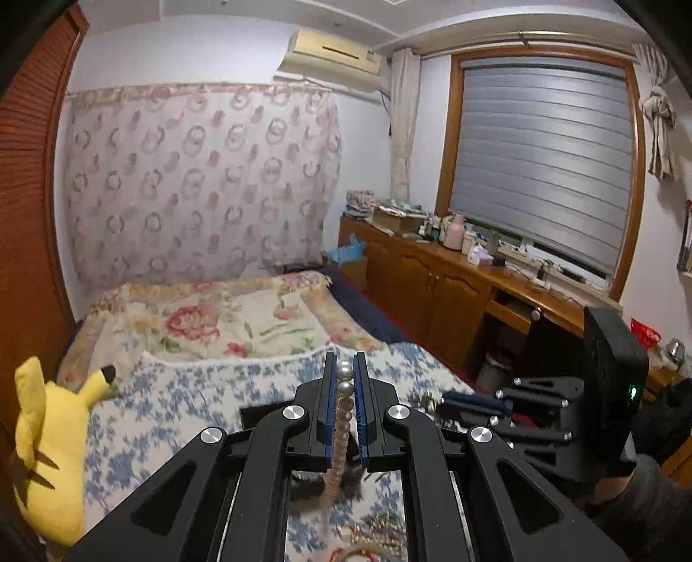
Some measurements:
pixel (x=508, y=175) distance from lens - 1.45 meters.
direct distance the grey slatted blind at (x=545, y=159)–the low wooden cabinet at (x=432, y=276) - 1.14 meters.
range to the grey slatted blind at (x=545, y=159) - 1.18 meters.
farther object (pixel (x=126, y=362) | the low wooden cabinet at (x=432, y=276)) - The low wooden cabinet at (x=432, y=276).
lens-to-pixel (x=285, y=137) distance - 1.80 meters.
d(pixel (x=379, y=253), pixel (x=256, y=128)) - 1.38 meters.
